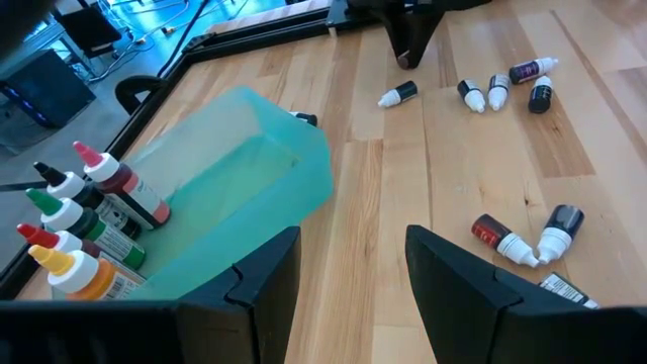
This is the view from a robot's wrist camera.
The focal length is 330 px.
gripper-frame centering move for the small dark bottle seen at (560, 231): right 15 cm and down 5 cm
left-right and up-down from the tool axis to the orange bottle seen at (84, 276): left 18 cm and down 8 cm
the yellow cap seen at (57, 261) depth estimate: 22 cm
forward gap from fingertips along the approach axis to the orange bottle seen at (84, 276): 9 cm
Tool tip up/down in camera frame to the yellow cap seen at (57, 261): down
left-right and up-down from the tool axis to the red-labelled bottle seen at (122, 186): left 21 cm and down 6 cm
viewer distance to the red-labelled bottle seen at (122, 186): 32 cm
